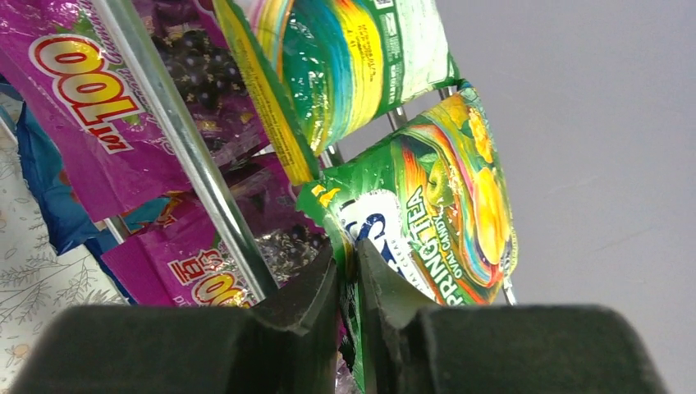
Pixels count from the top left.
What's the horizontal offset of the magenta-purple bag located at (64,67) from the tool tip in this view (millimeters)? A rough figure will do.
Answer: For the magenta-purple bag located at (64,67): 149 mm left.
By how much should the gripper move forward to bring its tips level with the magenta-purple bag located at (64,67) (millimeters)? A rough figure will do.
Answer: The magenta-purple bag located at (64,67) is 88 mm ahead.
